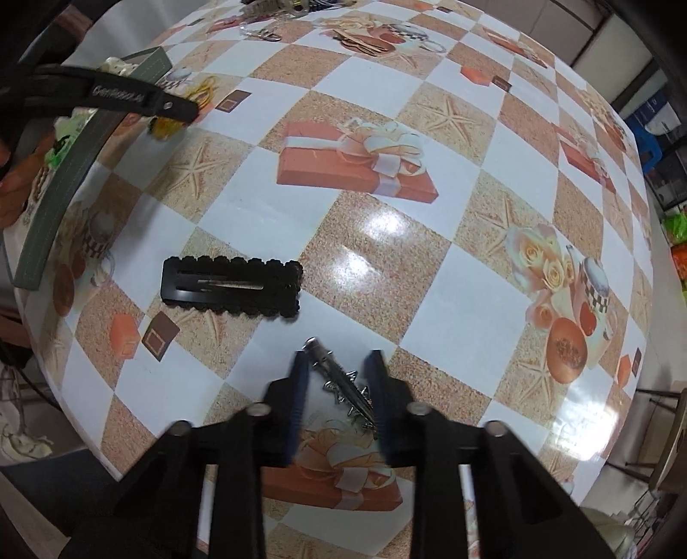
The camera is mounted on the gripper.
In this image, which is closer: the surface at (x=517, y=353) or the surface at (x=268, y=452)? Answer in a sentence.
The closer one is the surface at (x=268, y=452).

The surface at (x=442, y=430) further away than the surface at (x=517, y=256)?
No

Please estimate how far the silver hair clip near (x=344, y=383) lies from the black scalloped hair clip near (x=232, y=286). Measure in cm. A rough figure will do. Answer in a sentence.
My estimate is 7 centimetres.

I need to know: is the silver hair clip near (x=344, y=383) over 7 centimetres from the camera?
Yes

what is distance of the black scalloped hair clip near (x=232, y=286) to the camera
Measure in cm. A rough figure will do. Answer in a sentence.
The black scalloped hair clip near (x=232, y=286) sits about 13 centimetres away.

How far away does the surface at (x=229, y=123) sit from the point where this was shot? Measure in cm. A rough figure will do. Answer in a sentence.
It's 15 centimetres away.

